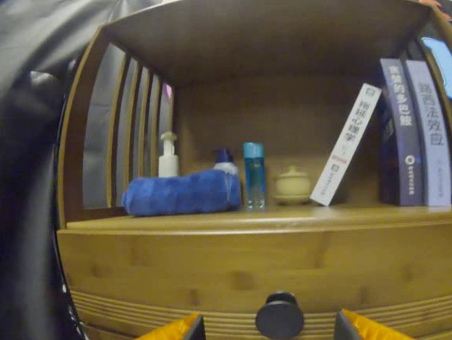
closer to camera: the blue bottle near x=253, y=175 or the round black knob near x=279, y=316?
The round black knob.
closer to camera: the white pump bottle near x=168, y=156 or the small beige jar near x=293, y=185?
The small beige jar.
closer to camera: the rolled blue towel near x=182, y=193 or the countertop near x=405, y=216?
The countertop.
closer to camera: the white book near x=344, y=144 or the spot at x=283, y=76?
The white book near x=344, y=144.
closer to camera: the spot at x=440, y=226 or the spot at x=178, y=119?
The spot at x=440, y=226.
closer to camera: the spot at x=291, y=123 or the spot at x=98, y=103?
The spot at x=291, y=123.
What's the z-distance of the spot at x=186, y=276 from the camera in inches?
9 inches.
